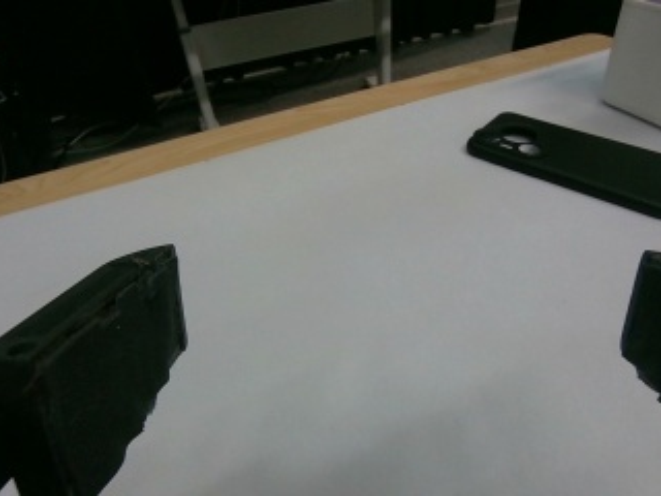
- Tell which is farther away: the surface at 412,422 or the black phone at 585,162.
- The black phone at 585,162.
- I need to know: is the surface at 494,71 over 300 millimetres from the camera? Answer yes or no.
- Yes.
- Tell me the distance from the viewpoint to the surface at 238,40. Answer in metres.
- 1.584 metres.
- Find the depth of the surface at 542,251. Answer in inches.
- 10.8 inches.
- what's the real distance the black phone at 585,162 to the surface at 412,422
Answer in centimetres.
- 25.0 centimetres.
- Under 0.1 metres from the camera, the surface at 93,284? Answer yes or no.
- Yes.
